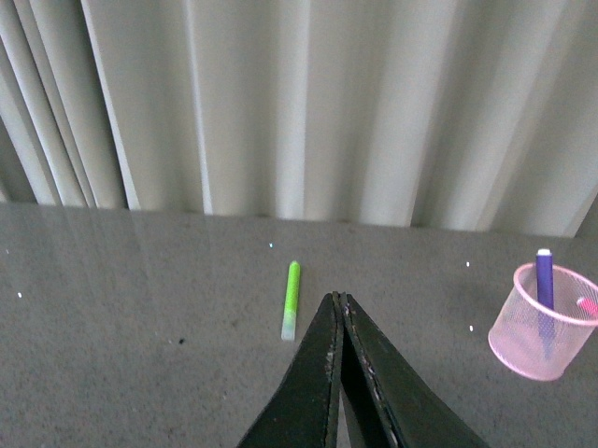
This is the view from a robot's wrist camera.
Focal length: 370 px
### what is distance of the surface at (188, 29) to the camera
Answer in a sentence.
From the viewpoint of this photo, the surface at (188, 29) is 49.9 centimetres away.

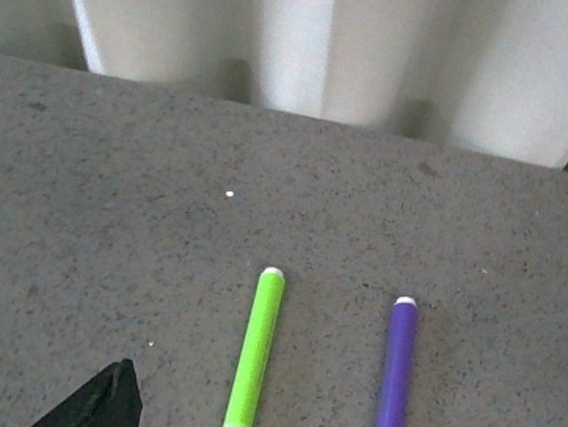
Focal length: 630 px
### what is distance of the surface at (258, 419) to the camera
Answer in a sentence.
From the viewpoint of this photo, the surface at (258, 419) is 34.3 centimetres away.

